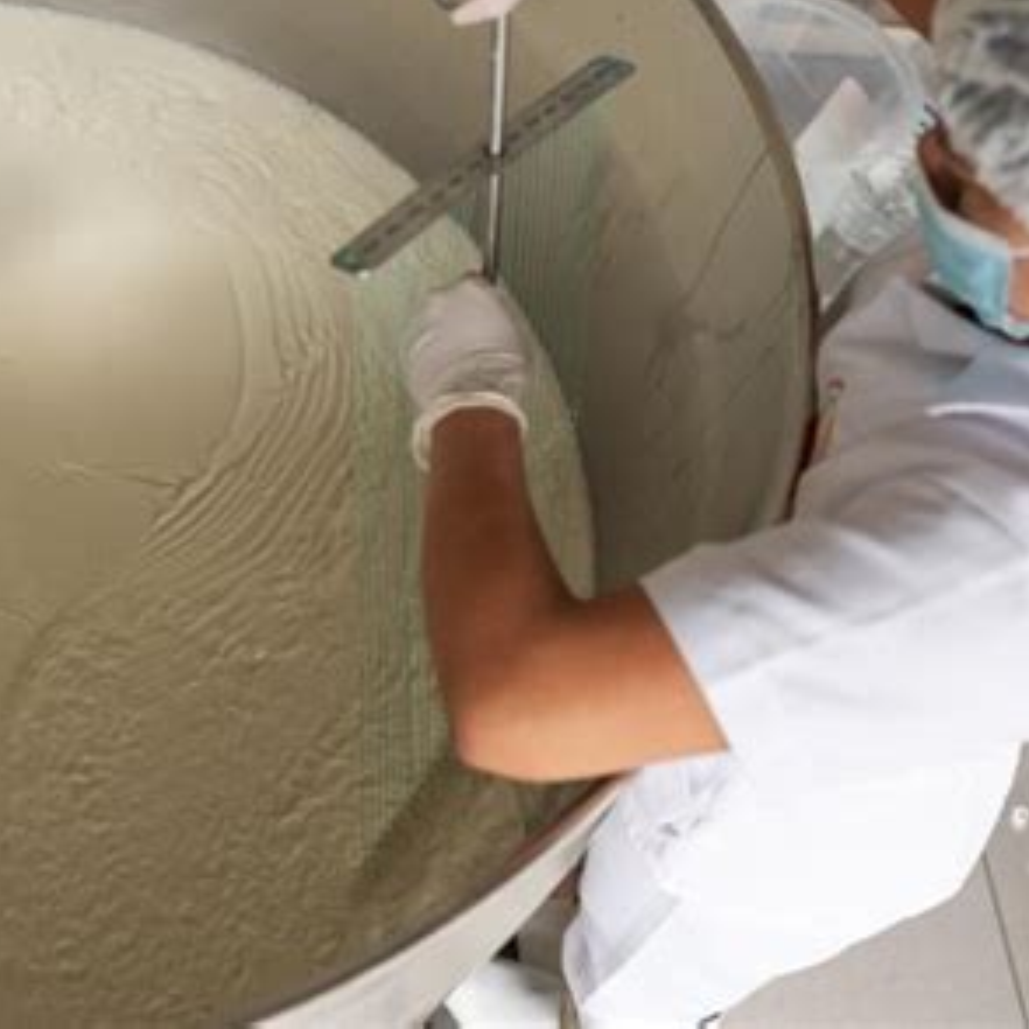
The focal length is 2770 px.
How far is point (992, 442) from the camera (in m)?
1.60
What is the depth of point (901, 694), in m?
1.58
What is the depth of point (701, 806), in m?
1.89
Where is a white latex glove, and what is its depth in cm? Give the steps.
Position in the image: (467, 358)
Edge pixels: (425, 467), (488, 281)
Size in the image = √((488 − 425)² + (467 − 281)²) = 196 px
Real size ≈ 13.5 cm
Distance = focal length × real size / size in the image = 2770 × 13.5 / 196 = 190.8 cm
